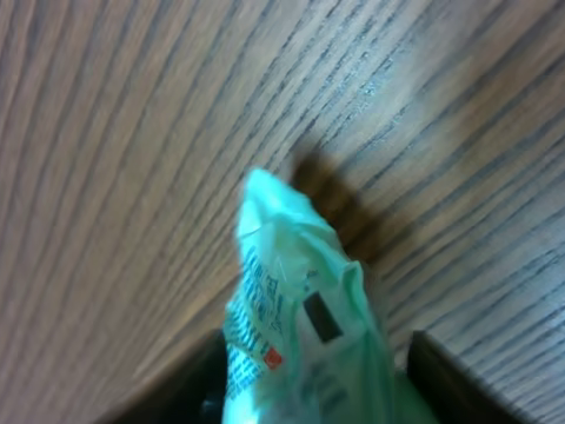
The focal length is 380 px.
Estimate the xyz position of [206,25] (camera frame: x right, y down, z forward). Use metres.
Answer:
(-0.022, -0.056, 0.116)

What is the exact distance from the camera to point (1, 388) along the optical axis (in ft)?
0.732

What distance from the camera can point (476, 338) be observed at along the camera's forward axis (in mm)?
117

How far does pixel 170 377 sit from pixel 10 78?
0.451 feet

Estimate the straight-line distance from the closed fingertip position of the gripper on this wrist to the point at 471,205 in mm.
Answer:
60

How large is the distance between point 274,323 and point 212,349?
0.014 metres

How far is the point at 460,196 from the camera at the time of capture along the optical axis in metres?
0.105

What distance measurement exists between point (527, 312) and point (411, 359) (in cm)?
5.4

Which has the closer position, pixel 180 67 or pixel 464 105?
pixel 464 105

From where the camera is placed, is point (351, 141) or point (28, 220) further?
point (28, 220)

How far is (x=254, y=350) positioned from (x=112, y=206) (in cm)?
9.6

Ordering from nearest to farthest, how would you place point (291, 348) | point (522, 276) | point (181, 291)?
point (291, 348)
point (522, 276)
point (181, 291)

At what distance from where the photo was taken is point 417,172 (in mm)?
108

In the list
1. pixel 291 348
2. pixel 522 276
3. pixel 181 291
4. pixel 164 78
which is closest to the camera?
pixel 291 348

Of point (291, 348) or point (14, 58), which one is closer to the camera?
point (291, 348)

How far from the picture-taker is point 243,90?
0.119 metres

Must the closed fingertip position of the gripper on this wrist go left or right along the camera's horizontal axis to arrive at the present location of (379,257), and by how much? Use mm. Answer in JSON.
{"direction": "right", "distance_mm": 23}

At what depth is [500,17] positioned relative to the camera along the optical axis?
89mm

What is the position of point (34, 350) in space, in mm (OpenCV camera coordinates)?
(-123, 69, 201)

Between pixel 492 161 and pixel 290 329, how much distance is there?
70mm

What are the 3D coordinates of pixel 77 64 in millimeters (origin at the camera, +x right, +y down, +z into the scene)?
(-70, -51, 137)

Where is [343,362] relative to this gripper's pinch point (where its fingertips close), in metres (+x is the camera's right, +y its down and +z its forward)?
(0.005, -0.002, -0.014)

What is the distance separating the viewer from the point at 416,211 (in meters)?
0.111

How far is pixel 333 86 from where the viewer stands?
0.356 feet

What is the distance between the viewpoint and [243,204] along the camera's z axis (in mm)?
121

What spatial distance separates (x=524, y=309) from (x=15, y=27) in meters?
0.193

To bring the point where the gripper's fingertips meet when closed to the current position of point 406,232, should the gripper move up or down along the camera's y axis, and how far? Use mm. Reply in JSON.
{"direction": "up", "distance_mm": 28}
